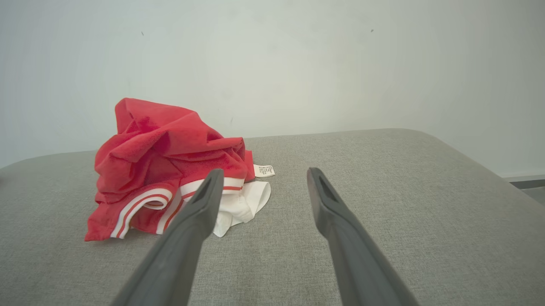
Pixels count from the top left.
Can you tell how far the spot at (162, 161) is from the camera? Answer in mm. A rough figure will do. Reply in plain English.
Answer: The depth is 207 millimeters.
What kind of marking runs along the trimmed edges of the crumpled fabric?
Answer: The trimmed edges have red and white stripes.
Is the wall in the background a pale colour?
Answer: Yes, the wall in the background is pale.
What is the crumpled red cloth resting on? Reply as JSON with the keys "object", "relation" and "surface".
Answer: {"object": "crumpled red cloth", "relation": "on", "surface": "grey surface"}
